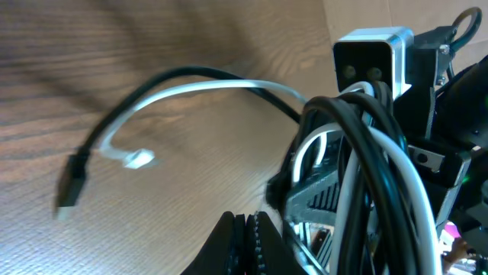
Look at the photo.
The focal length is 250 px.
Question: how much further does the gripper need to advance to be level with the black plug
No need to be exact.
Answer: That'd be 103 mm.

Question: How far left or right should I steer the arm to line up with the black plug? No need to be exact.
Answer: Best guess: 152 mm to the left.

